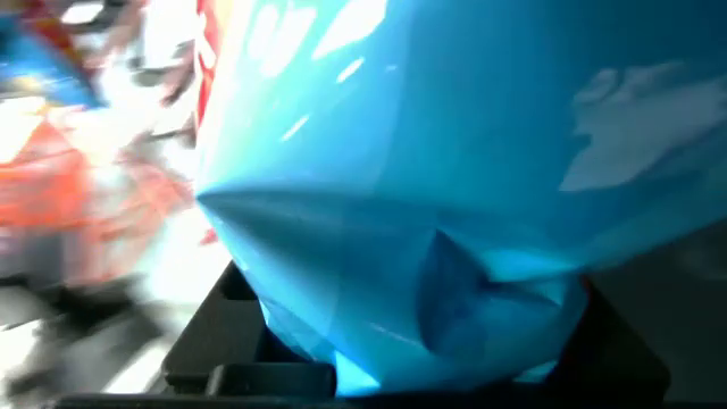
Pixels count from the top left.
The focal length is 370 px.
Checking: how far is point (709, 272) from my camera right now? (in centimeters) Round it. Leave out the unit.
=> 17
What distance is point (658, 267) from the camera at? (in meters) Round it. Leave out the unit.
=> 0.18
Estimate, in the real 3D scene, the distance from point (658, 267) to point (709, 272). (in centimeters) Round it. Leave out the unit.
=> 2
